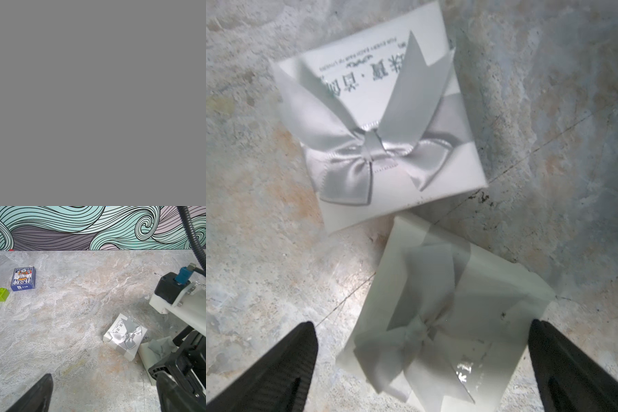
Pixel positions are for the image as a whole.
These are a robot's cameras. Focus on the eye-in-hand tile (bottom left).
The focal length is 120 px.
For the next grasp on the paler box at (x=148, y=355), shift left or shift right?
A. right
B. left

A

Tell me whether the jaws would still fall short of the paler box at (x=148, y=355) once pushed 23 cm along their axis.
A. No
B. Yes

A

